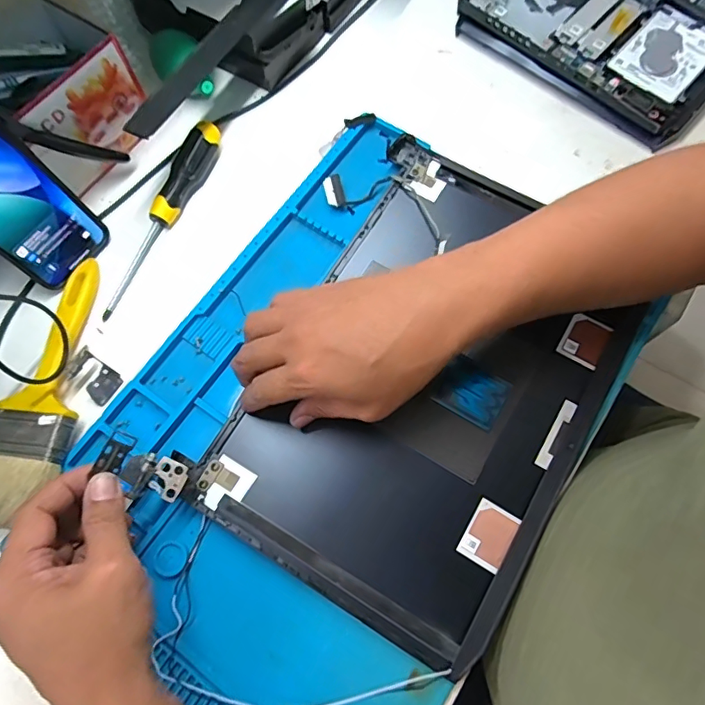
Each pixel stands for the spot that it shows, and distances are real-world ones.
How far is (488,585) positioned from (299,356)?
208 mm

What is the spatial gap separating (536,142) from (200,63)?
0.318m

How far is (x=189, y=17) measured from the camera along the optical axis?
1.549 ft

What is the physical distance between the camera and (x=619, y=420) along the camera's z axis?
0.549m

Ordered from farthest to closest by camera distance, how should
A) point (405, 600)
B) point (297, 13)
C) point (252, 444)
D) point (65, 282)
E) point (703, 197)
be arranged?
point (297, 13)
point (65, 282)
point (252, 444)
point (405, 600)
point (703, 197)

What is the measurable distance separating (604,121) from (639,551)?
0.396m

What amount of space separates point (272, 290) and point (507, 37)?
1.127 feet

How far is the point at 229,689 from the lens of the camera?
0.340 metres

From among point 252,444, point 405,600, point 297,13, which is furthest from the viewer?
point 297,13

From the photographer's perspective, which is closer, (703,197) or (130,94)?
(703,197)

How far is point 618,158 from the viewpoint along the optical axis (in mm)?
467

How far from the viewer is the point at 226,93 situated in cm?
52.9

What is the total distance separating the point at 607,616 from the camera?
0.275 m

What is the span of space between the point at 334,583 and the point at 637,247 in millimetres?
295

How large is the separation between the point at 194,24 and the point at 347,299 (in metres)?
0.353

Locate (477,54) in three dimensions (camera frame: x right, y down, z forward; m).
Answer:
(0.128, -0.305, 0.514)

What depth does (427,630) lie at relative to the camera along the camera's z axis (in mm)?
342

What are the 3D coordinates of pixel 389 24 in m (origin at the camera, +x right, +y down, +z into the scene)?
(0.041, -0.360, 0.551)

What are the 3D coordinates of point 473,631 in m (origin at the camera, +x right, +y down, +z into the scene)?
(0.083, 0.191, 0.344)

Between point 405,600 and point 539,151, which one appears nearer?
point 405,600

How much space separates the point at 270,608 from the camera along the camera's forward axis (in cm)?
36.4

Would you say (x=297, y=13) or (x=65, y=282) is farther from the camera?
(x=297, y=13)

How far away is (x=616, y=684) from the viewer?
0.805 ft
